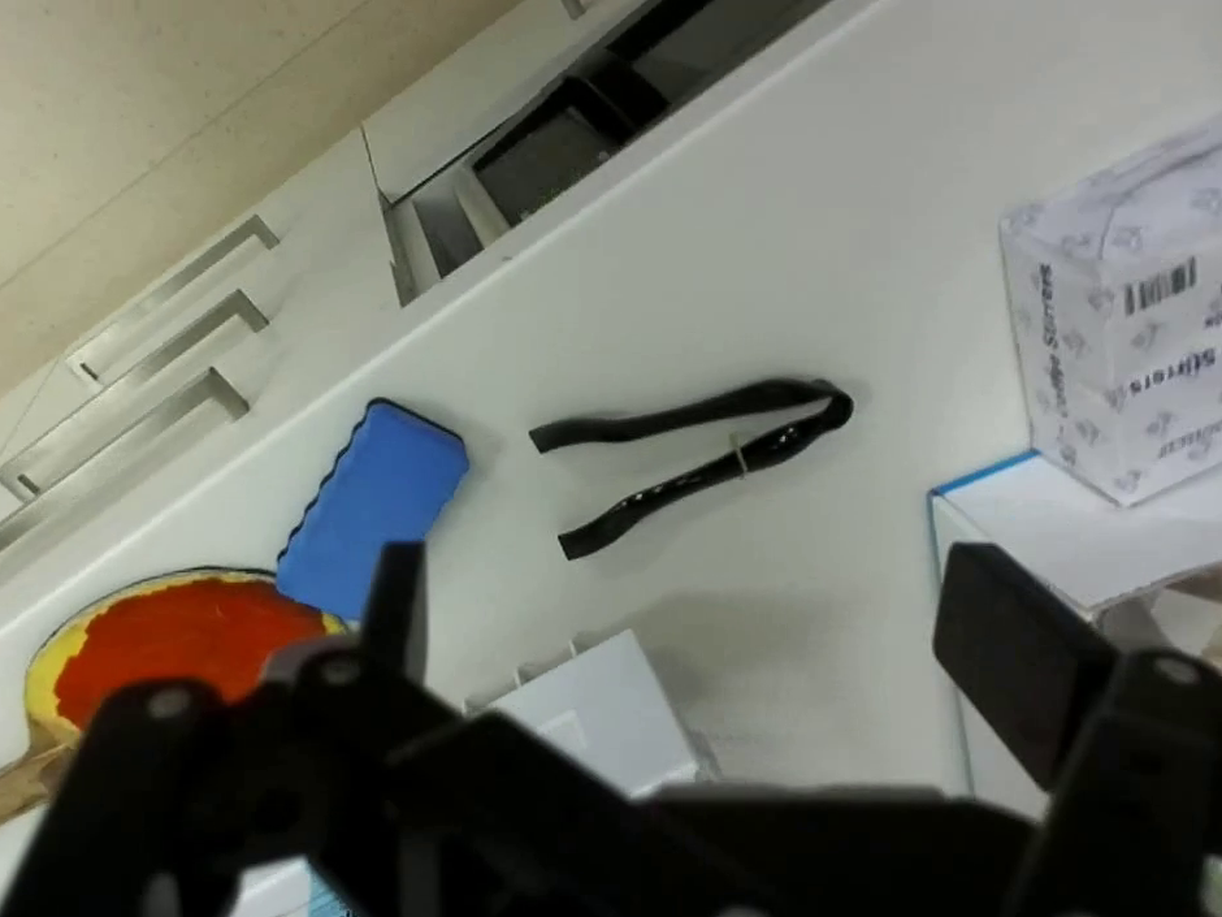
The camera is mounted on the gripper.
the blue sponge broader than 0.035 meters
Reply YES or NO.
YES
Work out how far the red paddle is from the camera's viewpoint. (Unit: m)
0.481 meters
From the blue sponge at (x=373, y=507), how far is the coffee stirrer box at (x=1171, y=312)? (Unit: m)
0.366 meters
